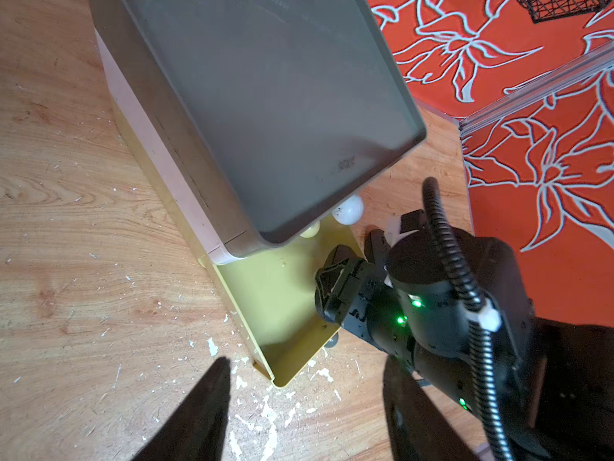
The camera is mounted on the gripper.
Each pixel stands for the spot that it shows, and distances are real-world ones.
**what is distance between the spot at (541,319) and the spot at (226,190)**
0.212 m

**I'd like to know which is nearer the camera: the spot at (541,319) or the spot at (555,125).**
the spot at (541,319)

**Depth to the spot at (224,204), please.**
0.151 m

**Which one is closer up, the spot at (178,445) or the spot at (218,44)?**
the spot at (178,445)

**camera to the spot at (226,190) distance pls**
0.139 m

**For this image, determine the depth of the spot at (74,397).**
0.251 m

